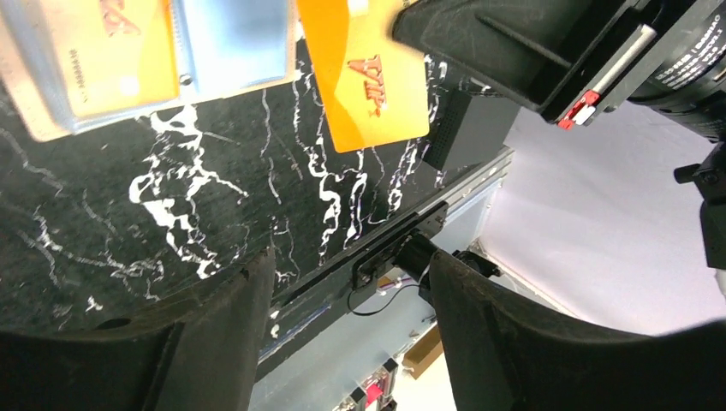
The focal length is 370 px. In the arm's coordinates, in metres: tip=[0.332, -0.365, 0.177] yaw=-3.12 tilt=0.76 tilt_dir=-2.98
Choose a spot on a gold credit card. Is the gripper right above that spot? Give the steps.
Gold credit card: pixel (369, 68)
Where the gripper would land: (181, 107)
Gap right in the image ≈ 0.062 m
Gap up in the image ≈ 0.040 m
Image right, in the arm's axes = (cos(yaw), sin(yaw)) = (cos(-3.12), sin(-3.12)) = (-1.000, -0.022)
Image up, in the arm's axes = (-sin(yaw), cos(yaw)) = (0.022, -1.000)
Move = gap right × image right + gap up × image up = 0.062 × (-1.000, -0.022) + 0.040 × (0.022, -1.000) = (-0.061, -0.041) m
Target = tip + move = (0.332, -0.365) + (-0.061, -0.041) = (0.271, -0.406) m
Length of the move = √((-0.061)² + (-0.041)²) = 0.073 m
Lined up (within 0.02 m)? 0.073 ≥ 0.02, so no
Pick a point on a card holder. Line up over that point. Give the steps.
Card holder: pixel (110, 60)
Where the gripper would land: (181, 107)
Gap right in the image ≈ -0.029 m
Gap up in the image ≈ 0.044 m
Image right, in the arm's axes = (cos(yaw), sin(yaw)) = (cos(-3.12), sin(-3.12)) = (-1.000, -0.022)
Image up, in the arm's axes = (-sin(yaw), cos(yaw)) = (0.022, -1.000)
Move = gap right × image right + gap up × image up = -0.029 × (-1.000, -0.022) + 0.044 × (0.022, -1.000) = (0.030, -0.043) m
Target = tip + move = (0.332, -0.365) + (0.030, -0.043) = (0.362, -0.408) m
Length of the move = √(0.030² + (-0.043)²) = 0.052 m
Lined up before the move (within 0.02 m)? 0.052 ≥ 0.02, so no
